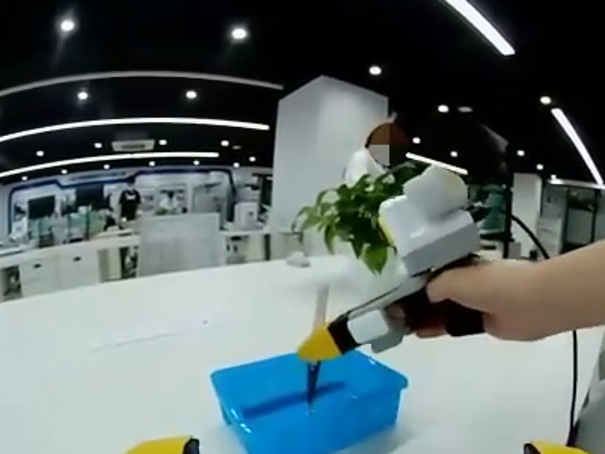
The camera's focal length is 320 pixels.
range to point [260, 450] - 0.2 meters
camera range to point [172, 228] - 1.6 meters
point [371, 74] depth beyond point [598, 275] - 3.2 meters
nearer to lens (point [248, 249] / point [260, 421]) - point [260, 421]
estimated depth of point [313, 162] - 3.2 meters
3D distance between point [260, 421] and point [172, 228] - 1.5 meters
